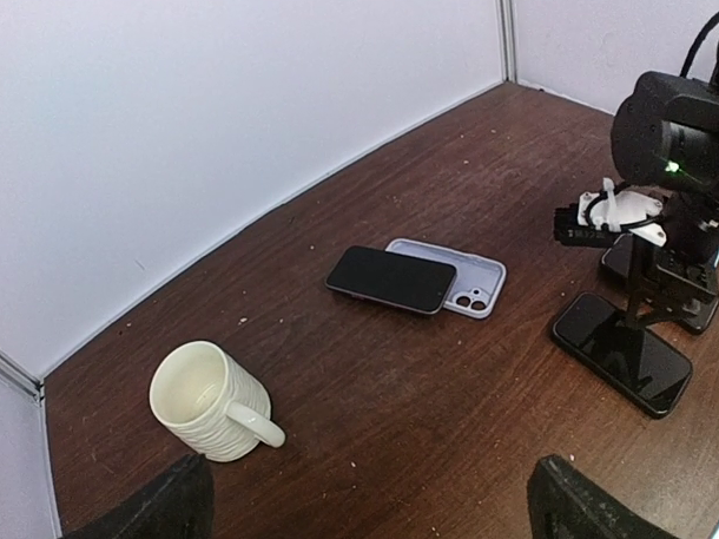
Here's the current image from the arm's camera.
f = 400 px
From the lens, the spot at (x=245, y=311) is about 50 centimetres away.
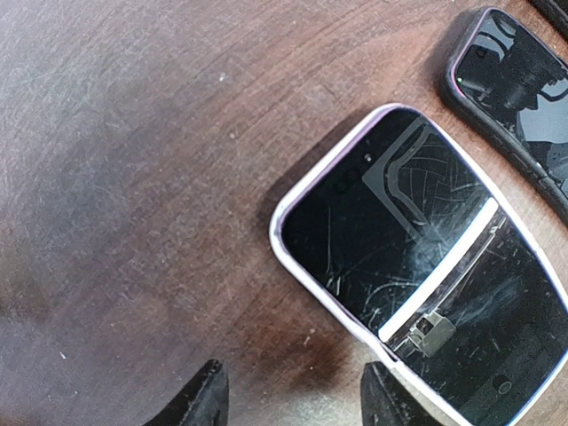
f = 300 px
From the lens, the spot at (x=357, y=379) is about 11 centimetres away.
